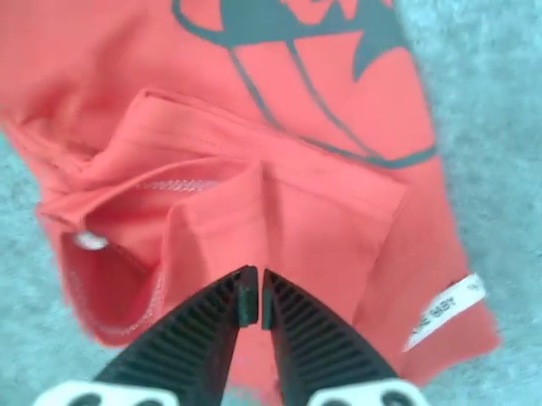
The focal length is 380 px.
**Question:** Depth-wise, the spot at pixel <85, 337> or the spot at pixel <159, 377>: which comes first?
**Answer:** I'd say the spot at pixel <159, 377>.

**Question:** Depth-wise, the spot at pixel <218, 13> or the spot at pixel <495, 204>: which comes first?
**Answer:** I'd say the spot at pixel <218, 13>.

**Question:** What is the depth value of the spot at pixel <30, 160>?
**Answer:** The camera is 140 millimetres from the spot at pixel <30, 160>.

**Question:** what is distance of the spot at pixel <329, 153> to the camera
**Answer:** It's roughly 149 millimetres from the lens.

